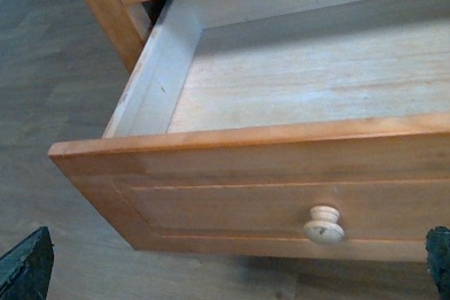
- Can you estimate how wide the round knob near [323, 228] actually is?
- 2.0 cm
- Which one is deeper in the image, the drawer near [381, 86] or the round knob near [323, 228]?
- the drawer
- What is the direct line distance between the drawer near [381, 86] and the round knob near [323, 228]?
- 17.4 cm
